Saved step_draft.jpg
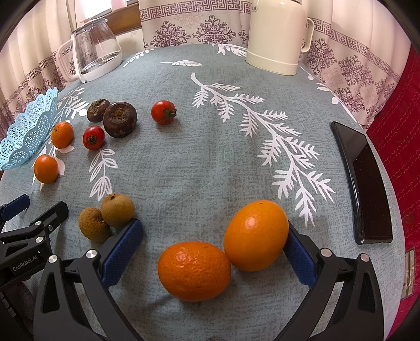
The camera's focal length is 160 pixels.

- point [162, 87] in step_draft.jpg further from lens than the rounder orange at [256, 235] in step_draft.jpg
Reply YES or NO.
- YES
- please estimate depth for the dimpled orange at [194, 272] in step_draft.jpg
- Roughly 65 millimeters
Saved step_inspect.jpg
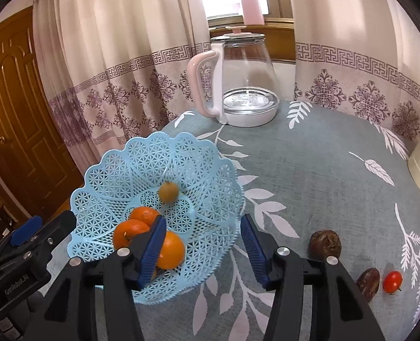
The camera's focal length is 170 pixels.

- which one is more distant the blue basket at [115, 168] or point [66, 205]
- Point [66, 205]
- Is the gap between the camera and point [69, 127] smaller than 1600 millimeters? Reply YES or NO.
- YES
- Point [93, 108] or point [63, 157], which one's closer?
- Point [93, 108]
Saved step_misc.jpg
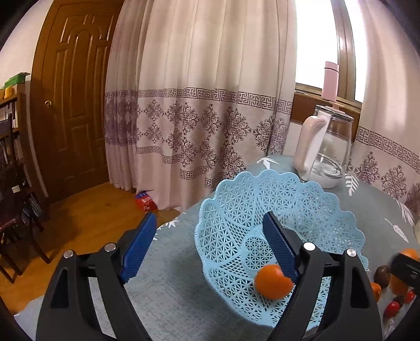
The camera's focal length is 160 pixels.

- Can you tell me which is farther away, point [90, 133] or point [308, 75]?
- Point [90, 133]
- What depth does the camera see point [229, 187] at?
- Roughly 205 millimeters
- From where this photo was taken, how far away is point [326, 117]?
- Roughly 273 millimeters
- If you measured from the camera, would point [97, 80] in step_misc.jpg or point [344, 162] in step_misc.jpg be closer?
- Point [344, 162] in step_misc.jpg
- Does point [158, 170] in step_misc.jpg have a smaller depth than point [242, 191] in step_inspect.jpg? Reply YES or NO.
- NO
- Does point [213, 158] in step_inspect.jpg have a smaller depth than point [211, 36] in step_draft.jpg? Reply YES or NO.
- YES
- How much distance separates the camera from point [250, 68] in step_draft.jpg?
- Roughly 272 millimeters
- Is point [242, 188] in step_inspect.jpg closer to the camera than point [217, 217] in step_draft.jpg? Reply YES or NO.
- NO
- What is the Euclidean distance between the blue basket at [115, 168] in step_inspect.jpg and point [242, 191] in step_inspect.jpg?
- Roughly 189 millimeters
